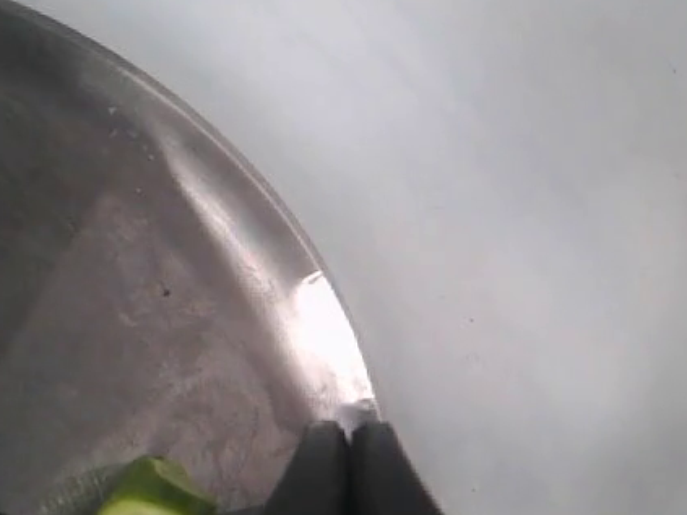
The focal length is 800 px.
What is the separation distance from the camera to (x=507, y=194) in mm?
326

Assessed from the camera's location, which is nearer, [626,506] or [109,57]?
[109,57]

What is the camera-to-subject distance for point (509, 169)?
1.088 ft

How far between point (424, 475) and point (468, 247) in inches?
3.48

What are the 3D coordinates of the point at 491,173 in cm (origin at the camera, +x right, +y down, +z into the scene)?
(6.0, -3.4, 32.3)

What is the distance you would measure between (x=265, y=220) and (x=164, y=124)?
0.131 feet

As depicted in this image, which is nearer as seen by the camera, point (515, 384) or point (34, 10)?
point (34, 10)

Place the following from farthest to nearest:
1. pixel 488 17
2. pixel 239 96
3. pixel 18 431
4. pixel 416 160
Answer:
pixel 488 17 → pixel 416 160 → pixel 239 96 → pixel 18 431

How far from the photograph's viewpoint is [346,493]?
0.09 meters

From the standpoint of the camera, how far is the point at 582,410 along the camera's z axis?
1.047ft

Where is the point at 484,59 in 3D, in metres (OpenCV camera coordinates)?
(0.060, -0.084, 0.342)

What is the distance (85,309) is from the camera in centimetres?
19.5

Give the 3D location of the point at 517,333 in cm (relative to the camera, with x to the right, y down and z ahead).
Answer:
(6.6, 2.9, 30.6)

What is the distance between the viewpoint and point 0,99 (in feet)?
0.64

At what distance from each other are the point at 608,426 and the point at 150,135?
219mm

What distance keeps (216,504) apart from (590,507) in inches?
6.56

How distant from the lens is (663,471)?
0.34 m

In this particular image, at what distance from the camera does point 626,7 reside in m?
0.44

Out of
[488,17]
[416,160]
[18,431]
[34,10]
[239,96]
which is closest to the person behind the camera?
[18,431]

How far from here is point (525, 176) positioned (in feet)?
1.11

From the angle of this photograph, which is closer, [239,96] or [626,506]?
[239,96]

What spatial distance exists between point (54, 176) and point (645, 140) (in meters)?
0.32

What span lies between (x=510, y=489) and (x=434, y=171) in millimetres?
118
